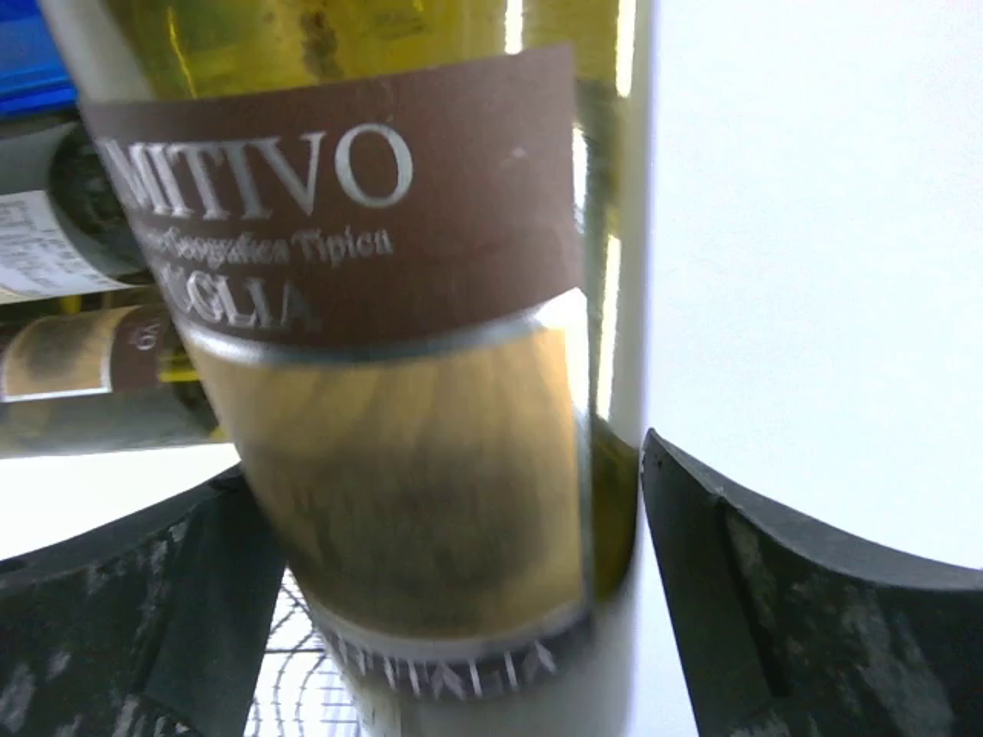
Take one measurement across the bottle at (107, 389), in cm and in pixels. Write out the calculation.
Actual size ~ 6.9 cm
Endpoints: (101, 311), (112, 450)
Apparent size = sqrt((112 - 101)**2 + (450 - 311)**2) = 139 px
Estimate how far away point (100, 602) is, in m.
0.074
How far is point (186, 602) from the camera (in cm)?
9.4
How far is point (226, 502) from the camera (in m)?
0.107
